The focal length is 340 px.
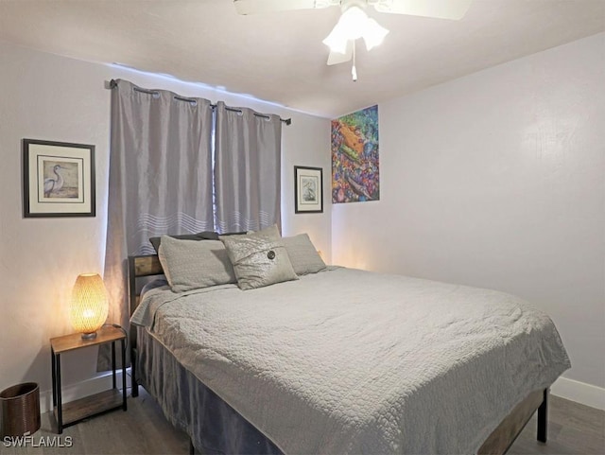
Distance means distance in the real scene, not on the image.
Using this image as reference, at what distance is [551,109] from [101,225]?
3339 millimetres

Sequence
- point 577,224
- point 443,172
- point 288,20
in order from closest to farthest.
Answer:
point 288,20, point 577,224, point 443,172

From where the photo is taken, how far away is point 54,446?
6.22 ft

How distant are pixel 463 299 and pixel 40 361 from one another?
2718 mm

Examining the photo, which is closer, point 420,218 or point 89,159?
point 89,159

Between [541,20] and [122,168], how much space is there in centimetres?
289

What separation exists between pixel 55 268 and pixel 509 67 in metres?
3.59

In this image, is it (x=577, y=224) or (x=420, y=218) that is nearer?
(x=577, y=224)

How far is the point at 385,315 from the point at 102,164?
2.25 meters

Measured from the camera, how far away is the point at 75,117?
2406mm

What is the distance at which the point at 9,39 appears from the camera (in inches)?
83.4

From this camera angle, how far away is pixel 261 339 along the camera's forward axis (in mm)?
1413

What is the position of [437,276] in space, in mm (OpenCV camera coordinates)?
(1231, 449, 3129)

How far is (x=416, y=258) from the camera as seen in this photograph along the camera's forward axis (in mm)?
3291

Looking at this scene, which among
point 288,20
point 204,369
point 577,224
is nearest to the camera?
point 204,369

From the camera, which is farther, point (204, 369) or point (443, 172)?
point (443, 172)

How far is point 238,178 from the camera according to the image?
126 inches

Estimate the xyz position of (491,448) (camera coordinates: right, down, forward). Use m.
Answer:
(0.77, 0.91, 1.40)

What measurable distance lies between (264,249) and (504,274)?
1.89m

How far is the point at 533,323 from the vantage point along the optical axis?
1.66 meters

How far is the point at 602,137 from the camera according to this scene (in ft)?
7.25

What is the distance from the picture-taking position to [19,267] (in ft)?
7.25

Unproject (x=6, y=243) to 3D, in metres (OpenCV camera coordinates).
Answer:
(-1.87, 0.10, 2.16)
